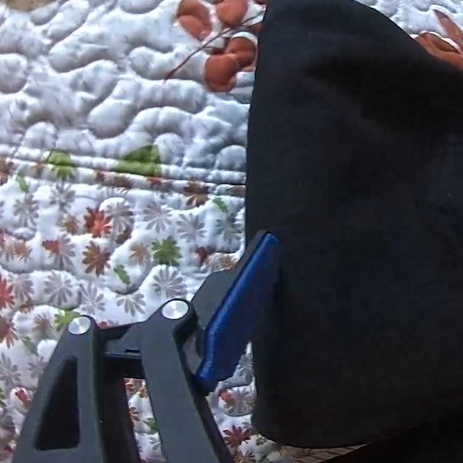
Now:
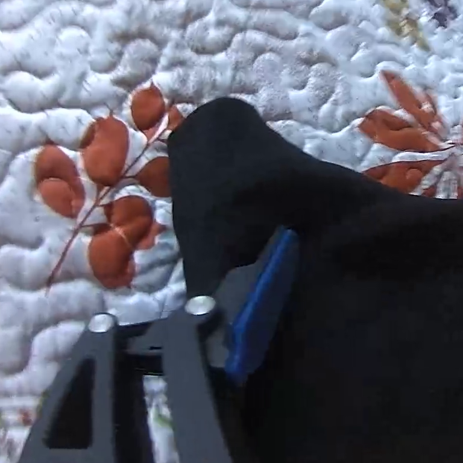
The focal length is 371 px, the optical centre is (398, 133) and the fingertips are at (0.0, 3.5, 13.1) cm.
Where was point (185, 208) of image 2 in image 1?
[265, 56]
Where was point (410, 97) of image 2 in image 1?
[457, 33]
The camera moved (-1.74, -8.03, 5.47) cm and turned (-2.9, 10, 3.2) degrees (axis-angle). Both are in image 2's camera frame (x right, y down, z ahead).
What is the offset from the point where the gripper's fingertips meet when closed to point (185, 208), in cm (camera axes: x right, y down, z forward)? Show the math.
Match in image 1: (265, 56)
Lens distortion: too large to triangulate
Depth: about 11.8 cm
Right of the camera: about -7.8 cm
Down from the camera: about 2.8 cm
From the fingertips = (right, down, depth) - fingertips = (-7.8, 2.8, 11.8) - (0.0, 3.5, 13.1) = (-7.8, -0.7, -1.3) cm
If I closed now, would that point be between the fingertips? no
